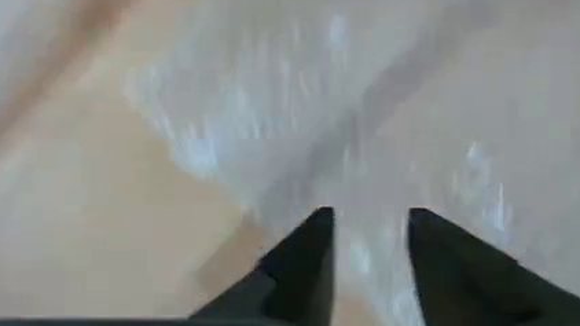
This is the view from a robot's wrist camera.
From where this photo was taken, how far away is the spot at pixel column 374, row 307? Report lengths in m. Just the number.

0.190

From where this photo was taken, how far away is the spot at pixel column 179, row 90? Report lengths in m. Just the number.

0.185

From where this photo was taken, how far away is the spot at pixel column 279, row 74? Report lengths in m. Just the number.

0.182

